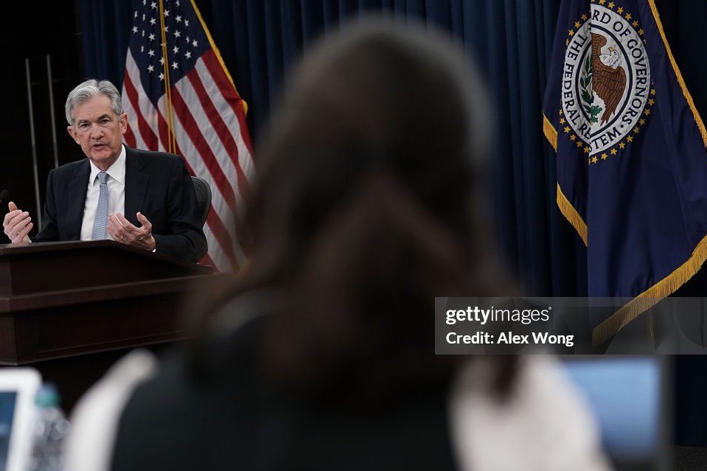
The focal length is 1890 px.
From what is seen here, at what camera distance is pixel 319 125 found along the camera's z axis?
139 centimetres

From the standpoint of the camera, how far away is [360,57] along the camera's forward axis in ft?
4.63

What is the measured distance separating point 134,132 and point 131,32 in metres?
0.74

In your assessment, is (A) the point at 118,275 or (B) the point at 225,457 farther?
(A) the point at 118,275

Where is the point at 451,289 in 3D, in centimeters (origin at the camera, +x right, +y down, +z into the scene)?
(7, 4, 139)

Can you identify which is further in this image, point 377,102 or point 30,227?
point 30,227

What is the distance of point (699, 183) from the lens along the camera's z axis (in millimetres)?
7663

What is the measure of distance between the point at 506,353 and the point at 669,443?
1.07 meters

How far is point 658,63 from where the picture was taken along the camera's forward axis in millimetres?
7845

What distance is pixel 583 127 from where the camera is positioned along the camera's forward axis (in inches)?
331

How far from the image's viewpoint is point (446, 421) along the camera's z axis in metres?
1.42

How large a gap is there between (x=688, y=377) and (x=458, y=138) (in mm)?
7433

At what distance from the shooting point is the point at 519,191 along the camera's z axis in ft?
30.8

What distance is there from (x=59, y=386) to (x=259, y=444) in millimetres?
4668

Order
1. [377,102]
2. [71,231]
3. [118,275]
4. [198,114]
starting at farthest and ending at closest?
[198,114]
[71,231]
[118,275]
[377,102]

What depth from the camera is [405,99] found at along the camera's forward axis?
140 centimetres

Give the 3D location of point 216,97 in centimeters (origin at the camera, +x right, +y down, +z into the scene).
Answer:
(-81, -81, 1111)

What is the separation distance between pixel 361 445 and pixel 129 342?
5093 millimetres

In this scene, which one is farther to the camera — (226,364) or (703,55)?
(703,55)

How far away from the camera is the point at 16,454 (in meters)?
2.52

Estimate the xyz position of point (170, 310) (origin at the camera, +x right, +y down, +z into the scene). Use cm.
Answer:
(-64, 27, 666)

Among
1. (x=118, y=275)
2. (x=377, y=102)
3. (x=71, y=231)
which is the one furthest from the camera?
(x=71, y=231)

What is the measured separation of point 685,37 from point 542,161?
1209mm
